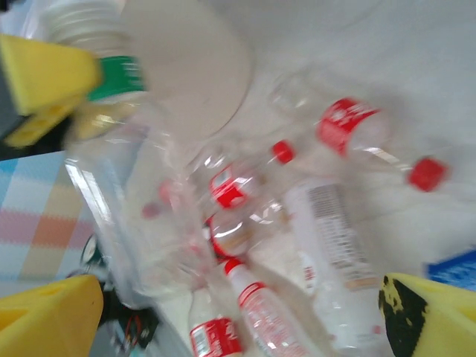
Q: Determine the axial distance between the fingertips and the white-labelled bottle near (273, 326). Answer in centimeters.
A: approximately 14.5 centimeters
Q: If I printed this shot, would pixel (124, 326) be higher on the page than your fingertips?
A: no
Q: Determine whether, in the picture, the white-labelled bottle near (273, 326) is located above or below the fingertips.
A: below
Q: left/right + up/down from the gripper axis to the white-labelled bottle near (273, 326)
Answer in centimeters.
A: right by 4.0 centimeters, down by 21.0 centimeters
